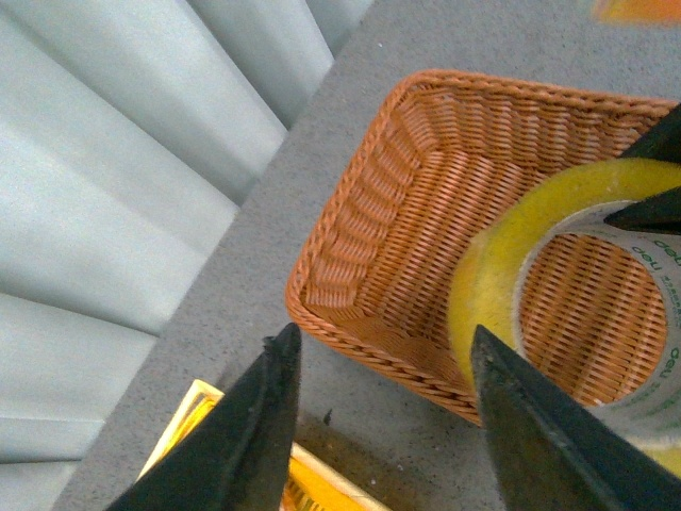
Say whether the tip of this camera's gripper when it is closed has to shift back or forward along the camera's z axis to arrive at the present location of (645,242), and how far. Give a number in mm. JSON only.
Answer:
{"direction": "forward", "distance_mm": 56}

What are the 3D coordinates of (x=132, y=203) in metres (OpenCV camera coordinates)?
(-0.185, -0.052, 0.378)

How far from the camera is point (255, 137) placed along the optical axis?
0.478m

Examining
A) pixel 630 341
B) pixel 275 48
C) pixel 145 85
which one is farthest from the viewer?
pixel 275 48

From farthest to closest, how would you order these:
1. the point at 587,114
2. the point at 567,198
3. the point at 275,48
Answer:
the point at 275,48, the point at 587,114, the point at 567,198

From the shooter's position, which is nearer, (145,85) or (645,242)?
(645,242)

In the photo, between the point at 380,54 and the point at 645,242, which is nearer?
the point at 645,242

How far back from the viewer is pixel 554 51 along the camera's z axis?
0.410m

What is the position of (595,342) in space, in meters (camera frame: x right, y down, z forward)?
(0.177, 0.056, 0.292)

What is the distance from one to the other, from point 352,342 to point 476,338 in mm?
206

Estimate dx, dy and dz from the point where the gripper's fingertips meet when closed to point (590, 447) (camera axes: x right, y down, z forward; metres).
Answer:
(0.028, 0.010, -0.038)

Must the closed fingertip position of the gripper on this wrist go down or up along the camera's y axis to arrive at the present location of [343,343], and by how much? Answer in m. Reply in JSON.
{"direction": "down", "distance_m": 0.039}

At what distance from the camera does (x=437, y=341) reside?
33.3cm

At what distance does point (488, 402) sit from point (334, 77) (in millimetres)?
506

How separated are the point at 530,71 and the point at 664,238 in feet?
1.059

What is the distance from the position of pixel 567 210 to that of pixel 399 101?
0.258 meters

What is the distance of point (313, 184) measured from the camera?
46.0 centimetres

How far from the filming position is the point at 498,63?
0.430m

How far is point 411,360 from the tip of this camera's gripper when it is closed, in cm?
19.9

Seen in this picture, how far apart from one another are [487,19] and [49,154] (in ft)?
1.460

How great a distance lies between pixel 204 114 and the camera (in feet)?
1.384

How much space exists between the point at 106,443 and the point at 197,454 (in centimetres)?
44.4

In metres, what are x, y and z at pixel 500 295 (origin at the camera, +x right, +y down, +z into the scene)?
(0.051, 0.011, 0.136)

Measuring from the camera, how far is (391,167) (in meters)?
0.386

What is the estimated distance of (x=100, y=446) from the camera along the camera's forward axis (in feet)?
1.383

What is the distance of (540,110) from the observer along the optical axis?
32.7 cm

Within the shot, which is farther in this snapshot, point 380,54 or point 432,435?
point 380,54
